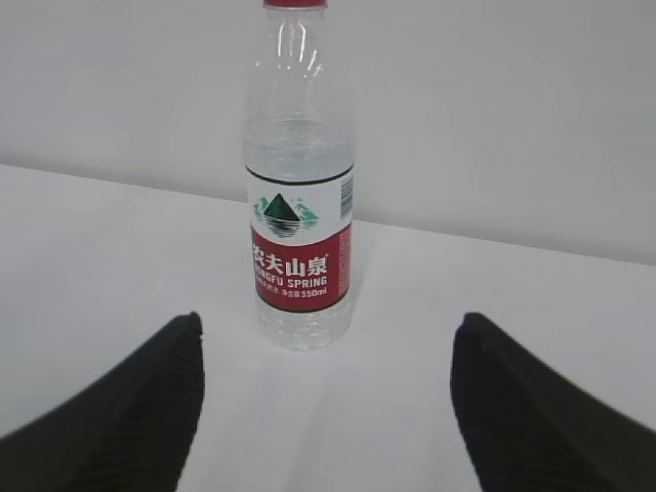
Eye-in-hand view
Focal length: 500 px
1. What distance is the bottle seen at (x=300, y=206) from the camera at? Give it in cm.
27
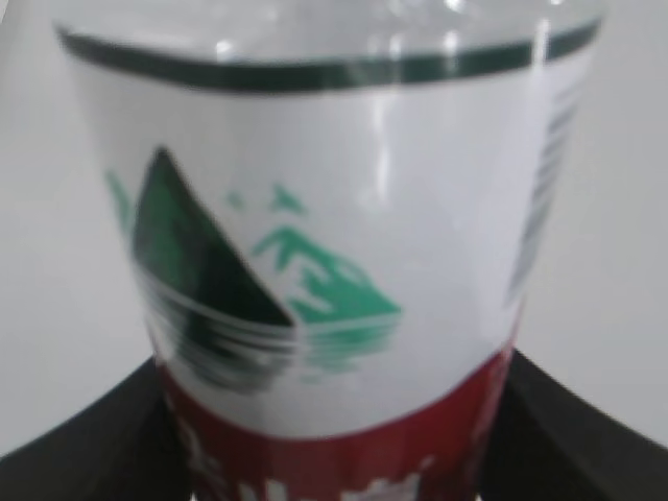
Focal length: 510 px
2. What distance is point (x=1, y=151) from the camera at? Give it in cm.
39
